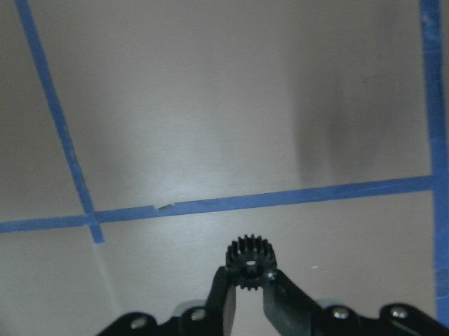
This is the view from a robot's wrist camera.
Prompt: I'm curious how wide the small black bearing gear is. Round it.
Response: That'd be about 1 inch.

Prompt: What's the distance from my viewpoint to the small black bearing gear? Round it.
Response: I'd estimate 6 inches.

